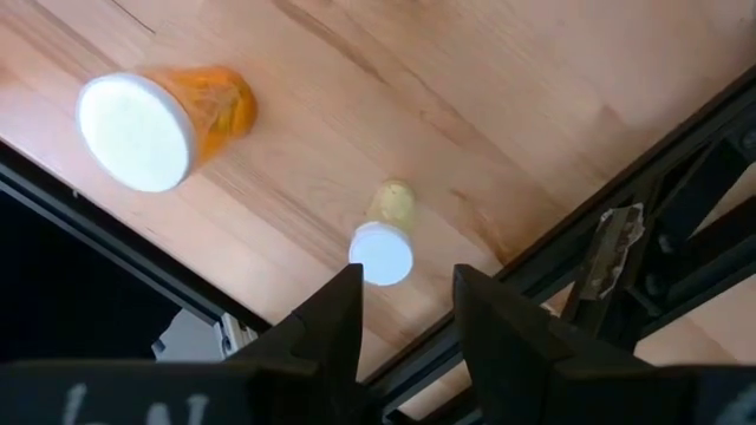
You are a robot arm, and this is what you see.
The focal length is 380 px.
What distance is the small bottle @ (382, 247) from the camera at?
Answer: Approximately 15.0 cm.
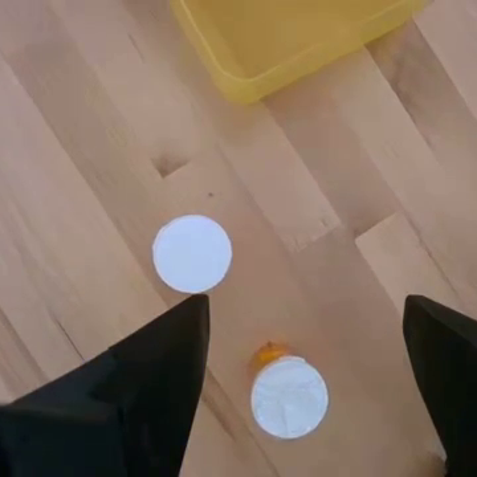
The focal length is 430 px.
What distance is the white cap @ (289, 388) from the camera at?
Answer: Approximately 24.6 cm.
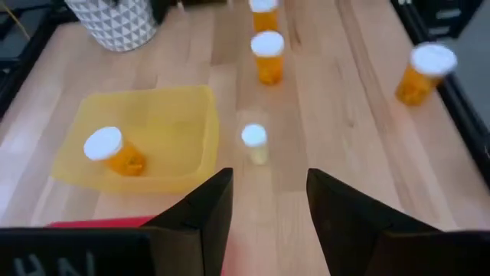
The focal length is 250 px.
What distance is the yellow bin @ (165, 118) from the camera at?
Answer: Approximately 36.8 cm.
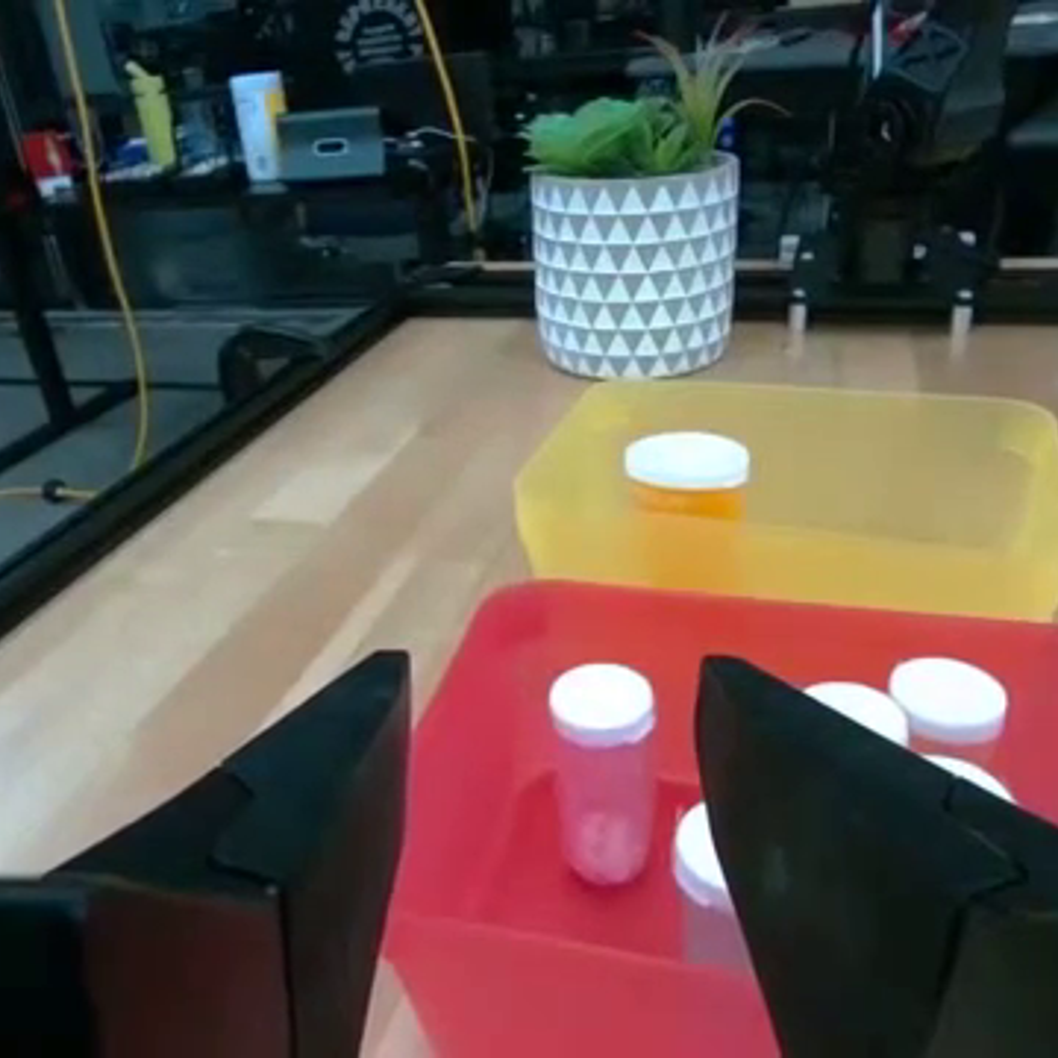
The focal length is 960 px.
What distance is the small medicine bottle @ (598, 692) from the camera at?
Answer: Approximately 24.7 cm.
